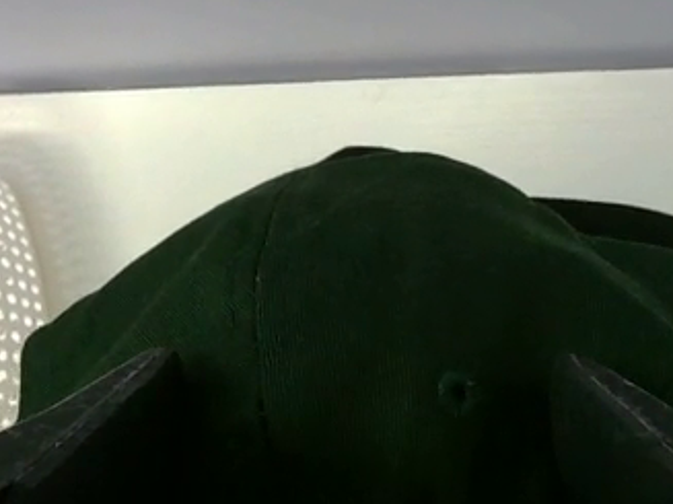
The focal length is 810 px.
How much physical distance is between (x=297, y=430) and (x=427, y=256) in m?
0.041

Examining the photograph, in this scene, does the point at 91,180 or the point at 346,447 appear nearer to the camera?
the point at 346,447

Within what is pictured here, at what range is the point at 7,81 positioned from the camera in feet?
1.821

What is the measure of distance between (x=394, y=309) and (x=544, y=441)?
34 millimetres

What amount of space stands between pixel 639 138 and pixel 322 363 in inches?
10.62

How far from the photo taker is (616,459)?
0.104 meters

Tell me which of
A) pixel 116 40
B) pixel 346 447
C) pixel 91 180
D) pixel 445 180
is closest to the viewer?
pixel 346 447

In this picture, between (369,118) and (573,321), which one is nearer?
(573,321)

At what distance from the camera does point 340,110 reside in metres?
0.434

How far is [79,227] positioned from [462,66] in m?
0.252

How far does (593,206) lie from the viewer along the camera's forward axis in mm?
358

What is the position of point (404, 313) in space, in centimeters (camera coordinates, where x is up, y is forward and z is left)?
(-1.1, 14.3, -1.2)

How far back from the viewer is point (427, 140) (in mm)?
407

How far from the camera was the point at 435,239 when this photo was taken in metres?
0.153

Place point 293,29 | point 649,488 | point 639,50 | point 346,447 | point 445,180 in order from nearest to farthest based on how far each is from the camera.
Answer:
point 649,488 < point 346,447 < point 445,180 < point 639,50 < point 293,29

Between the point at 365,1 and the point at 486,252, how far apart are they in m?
0.240

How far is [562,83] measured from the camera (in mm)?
381

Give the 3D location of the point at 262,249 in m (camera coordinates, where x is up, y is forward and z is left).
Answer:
(0.000, 0.154, 0.014)

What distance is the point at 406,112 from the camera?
16.39 inches

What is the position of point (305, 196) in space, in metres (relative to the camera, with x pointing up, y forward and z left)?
(0.011, 0.164, 0.006)

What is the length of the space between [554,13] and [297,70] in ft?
0.532

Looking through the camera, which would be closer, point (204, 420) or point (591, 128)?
point (204, 420)

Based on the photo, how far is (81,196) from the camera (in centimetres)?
50.8
